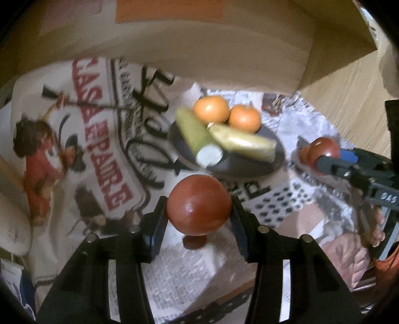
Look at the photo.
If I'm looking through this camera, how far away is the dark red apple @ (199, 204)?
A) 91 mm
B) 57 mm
A)
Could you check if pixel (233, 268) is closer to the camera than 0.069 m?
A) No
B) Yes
A)
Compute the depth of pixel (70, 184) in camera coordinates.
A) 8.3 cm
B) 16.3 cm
B)
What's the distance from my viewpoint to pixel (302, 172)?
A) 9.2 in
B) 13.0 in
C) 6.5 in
A)
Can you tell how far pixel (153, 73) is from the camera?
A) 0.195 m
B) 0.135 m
A)
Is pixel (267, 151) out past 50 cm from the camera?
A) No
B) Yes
A)
